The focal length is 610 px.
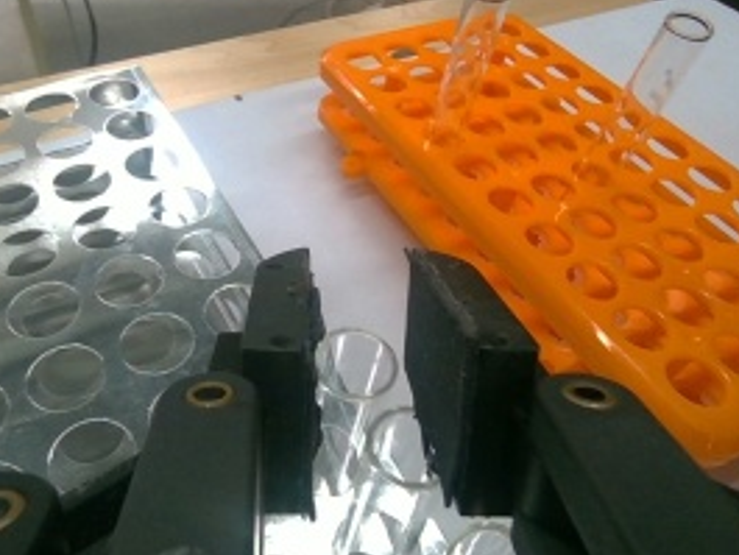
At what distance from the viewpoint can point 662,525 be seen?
5.5cm

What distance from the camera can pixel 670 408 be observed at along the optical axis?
0.190 meters

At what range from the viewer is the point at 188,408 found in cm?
6.6

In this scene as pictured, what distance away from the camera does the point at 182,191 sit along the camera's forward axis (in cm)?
18.8

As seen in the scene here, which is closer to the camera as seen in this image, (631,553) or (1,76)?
(631,553)

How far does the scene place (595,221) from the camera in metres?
0.246

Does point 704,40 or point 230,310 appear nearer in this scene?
point 230,310

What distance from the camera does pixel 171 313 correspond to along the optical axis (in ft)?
0.510

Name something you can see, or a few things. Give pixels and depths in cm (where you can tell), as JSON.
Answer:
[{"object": "shiny perforated metal rack", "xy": [34, 305], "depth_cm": 15.1}, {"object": "clear glass test tube", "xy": [349, 389]}]

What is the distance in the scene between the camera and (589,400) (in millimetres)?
74

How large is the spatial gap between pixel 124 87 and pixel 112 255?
0.089 metres

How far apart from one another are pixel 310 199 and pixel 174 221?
5.03 inches

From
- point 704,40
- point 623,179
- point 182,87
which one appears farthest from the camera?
point 182,87

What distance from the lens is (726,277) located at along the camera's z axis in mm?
234

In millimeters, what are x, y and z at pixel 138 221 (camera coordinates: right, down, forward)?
(-70, -17, 176)

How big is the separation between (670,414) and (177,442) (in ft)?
0.561

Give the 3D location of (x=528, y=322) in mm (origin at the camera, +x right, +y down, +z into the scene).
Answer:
(59, 17, 236)

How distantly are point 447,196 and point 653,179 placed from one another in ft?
0.287
